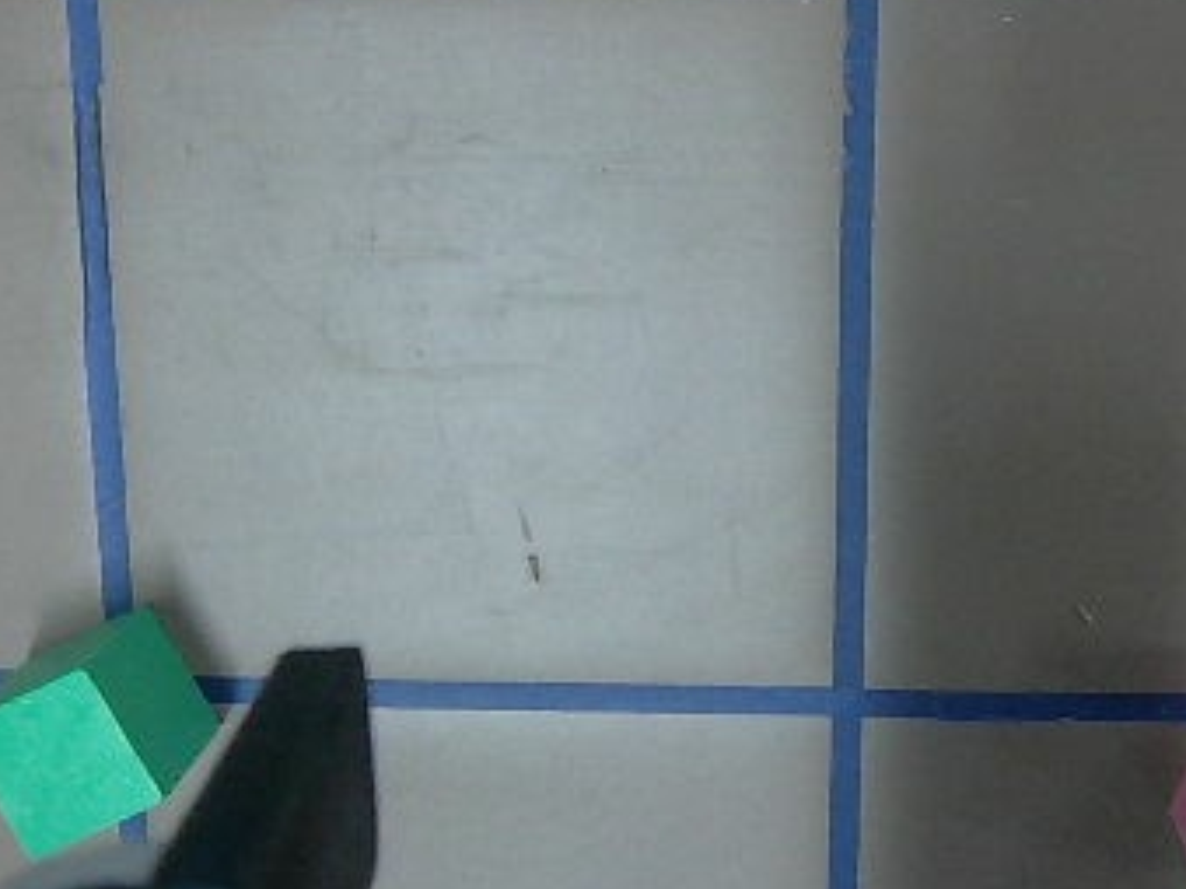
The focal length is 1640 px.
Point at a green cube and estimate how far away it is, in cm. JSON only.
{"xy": [96, 729], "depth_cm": 49.5}
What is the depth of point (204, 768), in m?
0.542
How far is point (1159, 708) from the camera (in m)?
0.530
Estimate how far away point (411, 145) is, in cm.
50.7
